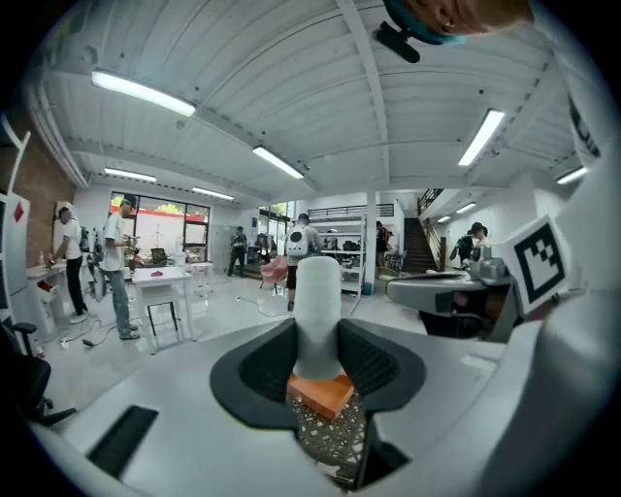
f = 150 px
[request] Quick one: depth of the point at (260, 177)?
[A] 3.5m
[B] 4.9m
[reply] [A] 3.5m
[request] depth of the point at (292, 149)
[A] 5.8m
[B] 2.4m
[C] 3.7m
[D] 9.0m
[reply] [B] 2.4m
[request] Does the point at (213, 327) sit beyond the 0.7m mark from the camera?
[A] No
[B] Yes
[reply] [B] Yes
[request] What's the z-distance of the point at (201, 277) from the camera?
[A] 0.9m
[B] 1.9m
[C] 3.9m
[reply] [C] 3.9m
